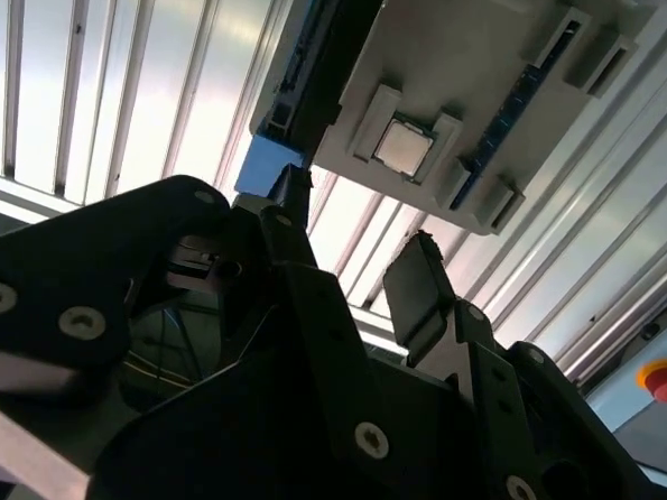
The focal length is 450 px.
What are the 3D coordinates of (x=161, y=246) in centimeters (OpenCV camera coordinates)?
(-3.4, -0.1, 8.7)

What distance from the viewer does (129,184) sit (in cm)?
35.6

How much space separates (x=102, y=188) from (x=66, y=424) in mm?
344

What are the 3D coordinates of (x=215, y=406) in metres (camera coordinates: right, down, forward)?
(-0.018, 0.023, 0.066)

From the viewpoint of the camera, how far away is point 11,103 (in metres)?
0.325

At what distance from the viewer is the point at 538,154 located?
0.325m

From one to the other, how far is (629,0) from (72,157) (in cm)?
40.1

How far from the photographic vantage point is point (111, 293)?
0.071 meters

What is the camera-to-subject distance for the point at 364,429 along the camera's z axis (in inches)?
2.60

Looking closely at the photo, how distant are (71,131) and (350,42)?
277 mm

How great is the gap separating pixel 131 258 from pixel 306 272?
0.110 ft

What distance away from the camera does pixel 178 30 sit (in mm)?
294

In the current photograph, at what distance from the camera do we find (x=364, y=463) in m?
0.061

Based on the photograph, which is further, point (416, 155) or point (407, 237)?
point (407, 237)

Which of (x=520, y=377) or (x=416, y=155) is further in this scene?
(x=416, y=155)

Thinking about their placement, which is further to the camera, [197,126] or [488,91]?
[197,126]

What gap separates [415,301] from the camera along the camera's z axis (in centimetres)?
13.3
